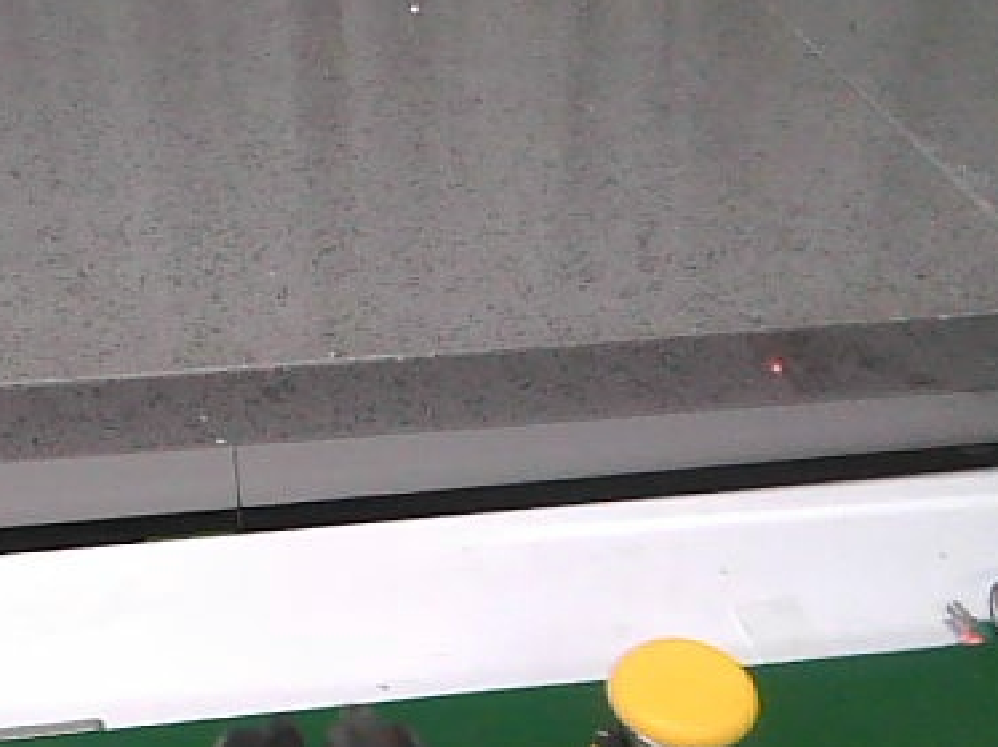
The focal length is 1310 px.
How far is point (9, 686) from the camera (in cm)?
55.1
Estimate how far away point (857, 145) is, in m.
0.718
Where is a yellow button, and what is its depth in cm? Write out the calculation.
Position in the image: (681, 692)
Endpoints: (609, 694), (756, 694)
Apparent span = 756 - 609 = 147 px
True span: about 3.9 cm
Distance = focal length * true span / apparent span = 1310 * 3.9 / 147 = 34.8 cm
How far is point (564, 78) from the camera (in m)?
0.806
